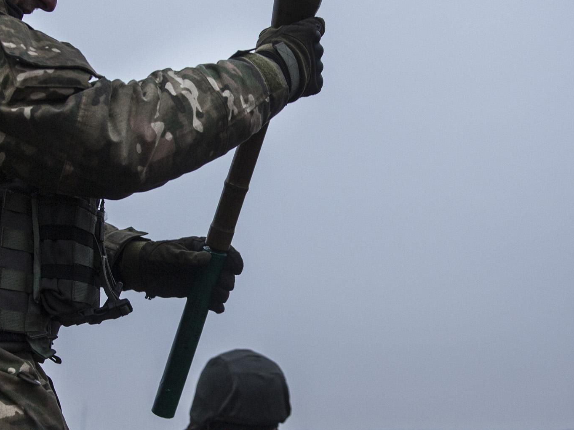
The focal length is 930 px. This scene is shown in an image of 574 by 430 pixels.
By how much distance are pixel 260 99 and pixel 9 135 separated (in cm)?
62

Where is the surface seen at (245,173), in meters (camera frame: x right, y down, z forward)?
(-0.13, -0.13, 3.01)

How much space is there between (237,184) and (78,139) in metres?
1.04

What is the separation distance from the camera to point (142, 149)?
2068 millimetres

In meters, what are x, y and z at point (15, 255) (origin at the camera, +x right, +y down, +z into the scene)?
(-0.62, 0.10, 2.17)

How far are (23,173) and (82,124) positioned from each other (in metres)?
0.18

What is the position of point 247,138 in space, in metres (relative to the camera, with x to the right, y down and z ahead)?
(-0.10, -0.19, 2.33)

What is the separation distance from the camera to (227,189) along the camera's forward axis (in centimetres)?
301

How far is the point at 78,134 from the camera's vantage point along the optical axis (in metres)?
2.01

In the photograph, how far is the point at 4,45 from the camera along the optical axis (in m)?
2.06

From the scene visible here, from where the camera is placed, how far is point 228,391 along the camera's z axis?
417 cm

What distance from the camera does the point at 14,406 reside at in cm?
203

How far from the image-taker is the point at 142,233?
10.2 ft

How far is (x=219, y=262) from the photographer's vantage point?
302cm

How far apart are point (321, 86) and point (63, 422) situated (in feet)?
3.79

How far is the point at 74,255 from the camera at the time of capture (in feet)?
7.41
